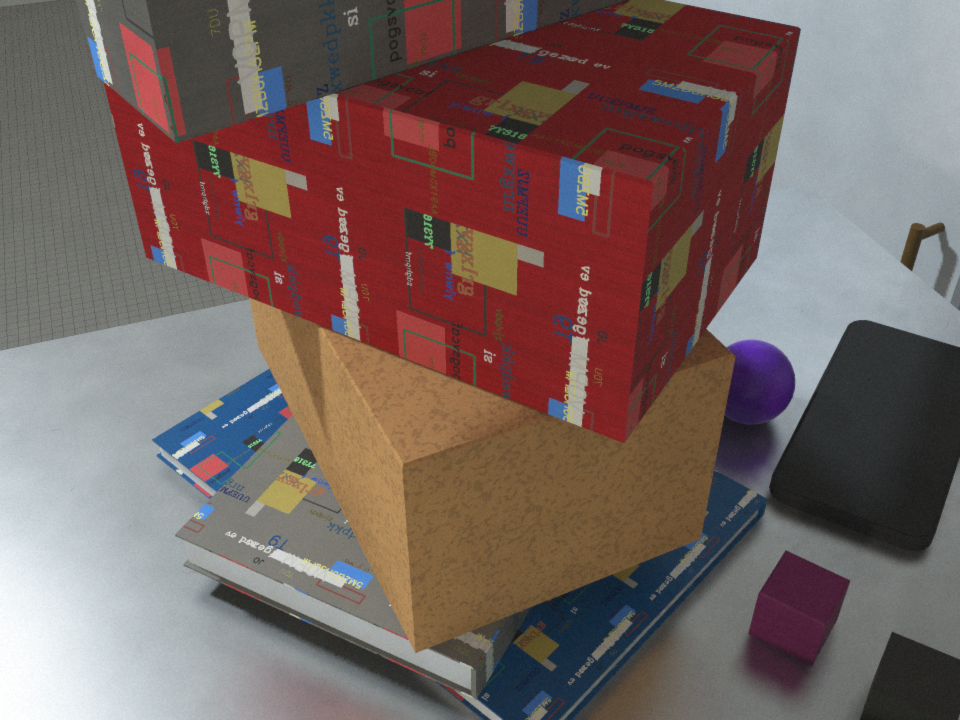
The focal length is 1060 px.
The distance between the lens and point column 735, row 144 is 31.3 cm.
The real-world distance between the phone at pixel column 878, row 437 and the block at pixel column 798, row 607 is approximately 12.8 cm.
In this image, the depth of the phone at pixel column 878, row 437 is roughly 48.2 cm.
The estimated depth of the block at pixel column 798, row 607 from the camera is 38.6 cm.
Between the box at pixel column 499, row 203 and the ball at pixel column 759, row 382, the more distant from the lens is the ball.
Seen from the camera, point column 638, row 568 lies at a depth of 42.0 cm.
